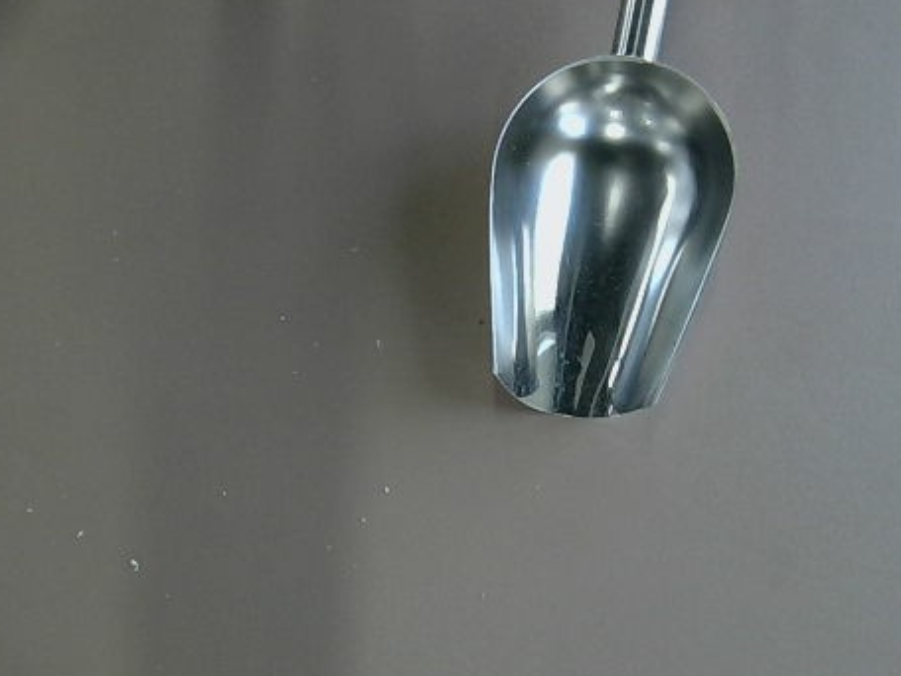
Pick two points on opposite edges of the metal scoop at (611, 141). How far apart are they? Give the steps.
True size ≈ 8.9 cm
Edge pixels: (500, 141), (730, 141)
Size in the image = 730 − 500 = 230 px
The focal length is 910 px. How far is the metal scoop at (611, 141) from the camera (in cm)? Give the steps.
Depth = focal length × true size ÷ size in the image = 910 × 8.9 ÷ 230 = 35.2 cm
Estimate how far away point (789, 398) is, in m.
0.40
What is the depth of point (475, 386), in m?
0.40
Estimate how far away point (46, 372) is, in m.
0.40
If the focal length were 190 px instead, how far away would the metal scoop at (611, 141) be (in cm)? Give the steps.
Depth = focal length × true size ÷ size in the image = 190 × 8.9 ÷ 230 = 7.4 cm
